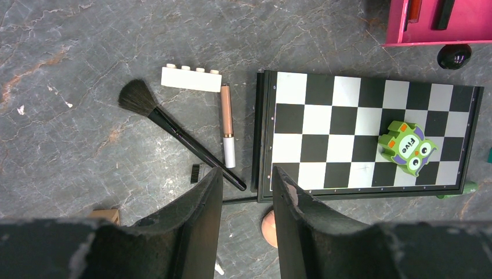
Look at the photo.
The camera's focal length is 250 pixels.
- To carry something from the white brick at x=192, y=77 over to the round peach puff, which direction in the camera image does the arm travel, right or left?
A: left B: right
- B
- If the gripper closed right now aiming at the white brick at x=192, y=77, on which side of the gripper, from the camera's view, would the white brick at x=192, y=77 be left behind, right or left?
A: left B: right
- A
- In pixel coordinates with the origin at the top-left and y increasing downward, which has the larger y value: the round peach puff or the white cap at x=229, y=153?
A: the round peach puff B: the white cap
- A
